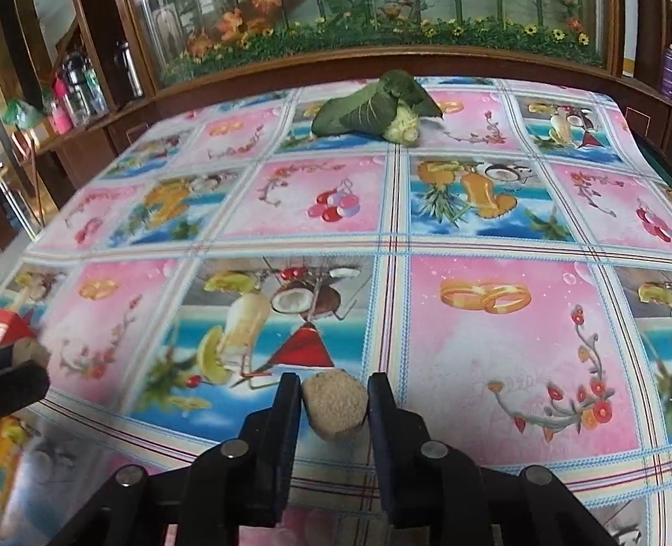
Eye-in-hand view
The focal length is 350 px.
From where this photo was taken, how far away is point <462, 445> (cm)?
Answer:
Approximately 12.8 cm
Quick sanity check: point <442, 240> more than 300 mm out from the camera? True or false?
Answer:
False
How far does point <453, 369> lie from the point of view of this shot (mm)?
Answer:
Approximately 155 mm
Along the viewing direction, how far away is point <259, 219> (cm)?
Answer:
Approximately 27.0 cm
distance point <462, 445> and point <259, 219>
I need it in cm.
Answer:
Approximately 21.6 cm
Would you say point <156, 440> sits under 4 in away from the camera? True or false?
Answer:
False
